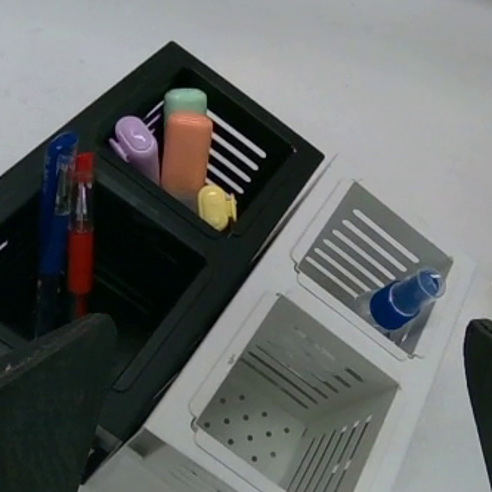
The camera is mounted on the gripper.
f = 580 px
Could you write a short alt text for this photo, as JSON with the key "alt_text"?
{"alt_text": "Black and white desk organizers side by side, holding pens, pastel markers and a blue item"}

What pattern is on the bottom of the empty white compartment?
Rows of small round holes

left or right to line up w/ the point at x=405, y=300?
right

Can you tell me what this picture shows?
A black organizer holding pens and pastel-coloured markers sits beside a white organizer with a blue object in one compartment, all on a pale surface with dark gripper fingers at the edges.

Test item: indicate whether the red pen at x=82, y=229 is located left or right of the gripper.
left

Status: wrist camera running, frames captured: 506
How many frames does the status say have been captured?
The status says 506 frames have been captured.

